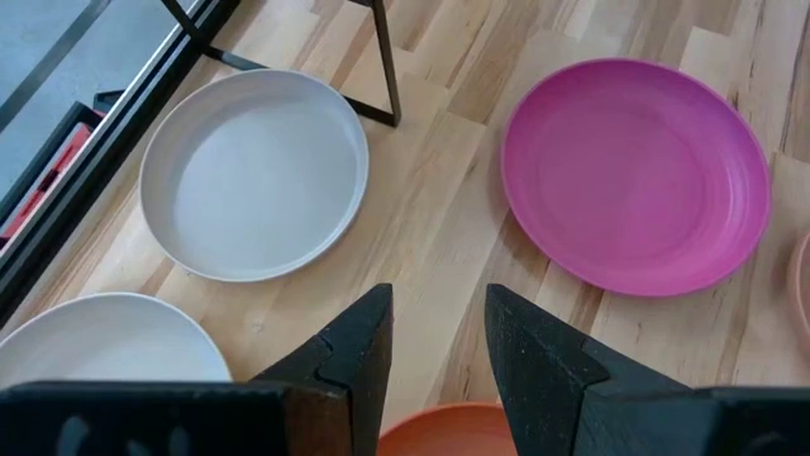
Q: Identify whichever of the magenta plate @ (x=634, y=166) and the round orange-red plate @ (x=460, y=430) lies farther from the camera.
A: The magenta plate
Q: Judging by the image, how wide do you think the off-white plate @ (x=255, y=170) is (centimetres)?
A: Roughly 18.3 centimetres
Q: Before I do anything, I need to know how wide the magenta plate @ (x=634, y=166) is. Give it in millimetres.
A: Roughly 196 millimetres
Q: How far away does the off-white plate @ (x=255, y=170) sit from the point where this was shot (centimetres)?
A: Roughly 34.9 centimetres
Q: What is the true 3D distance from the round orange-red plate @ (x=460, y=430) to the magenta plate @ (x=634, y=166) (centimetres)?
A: Roughly 24.6 centimetres
